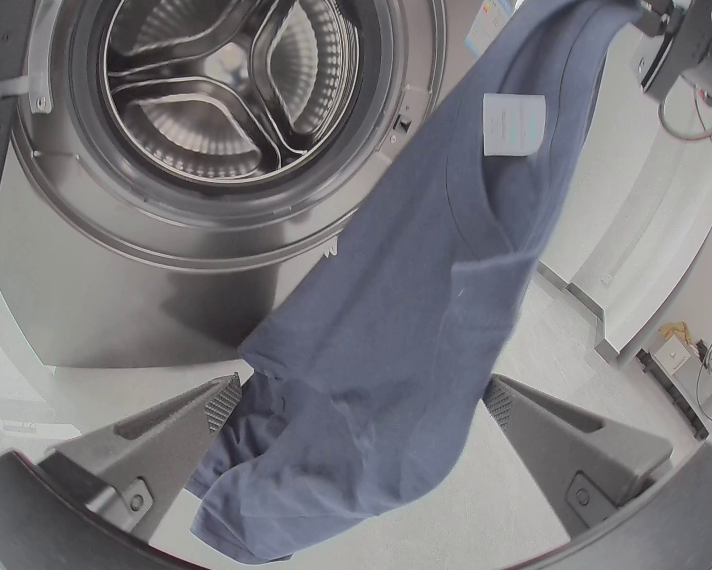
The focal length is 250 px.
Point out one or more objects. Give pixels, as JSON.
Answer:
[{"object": "cloth", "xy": [393, 315]}]

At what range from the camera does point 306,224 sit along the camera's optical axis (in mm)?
313

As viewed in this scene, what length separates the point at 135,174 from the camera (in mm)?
176

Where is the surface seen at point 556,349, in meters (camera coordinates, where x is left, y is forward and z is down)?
(-0.945, 1.005, 0.334)

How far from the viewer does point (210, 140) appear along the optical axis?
400mm

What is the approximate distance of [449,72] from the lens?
0.239 m

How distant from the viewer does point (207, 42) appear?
268mm

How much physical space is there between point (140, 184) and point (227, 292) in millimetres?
177

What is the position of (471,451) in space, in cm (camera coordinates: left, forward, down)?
(-24.8, 48.0, 37.2)

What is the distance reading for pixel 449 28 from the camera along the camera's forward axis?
0.195 metres

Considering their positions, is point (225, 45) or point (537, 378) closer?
point (225, 45)

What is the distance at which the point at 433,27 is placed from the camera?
7.48 inches

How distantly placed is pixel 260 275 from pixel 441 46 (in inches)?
14.78

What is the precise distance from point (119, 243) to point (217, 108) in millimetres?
332

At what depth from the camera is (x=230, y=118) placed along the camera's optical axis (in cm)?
39.0

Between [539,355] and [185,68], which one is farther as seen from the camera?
[539,355]

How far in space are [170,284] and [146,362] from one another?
0.188 metres

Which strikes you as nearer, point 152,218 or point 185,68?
point 152,218
